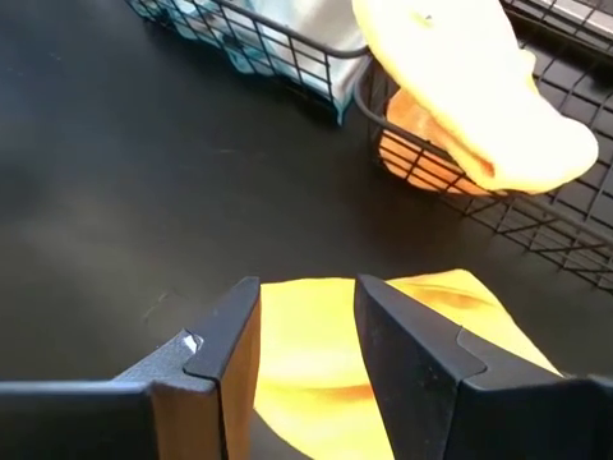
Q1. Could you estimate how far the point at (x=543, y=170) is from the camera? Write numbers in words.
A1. nine inches

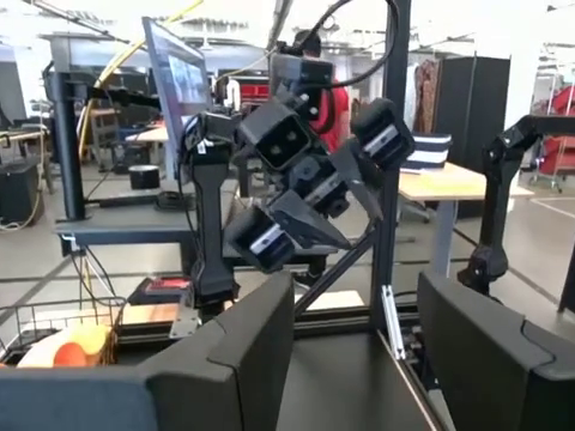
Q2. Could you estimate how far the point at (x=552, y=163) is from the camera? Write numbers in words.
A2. one hundred ninety-nine inches

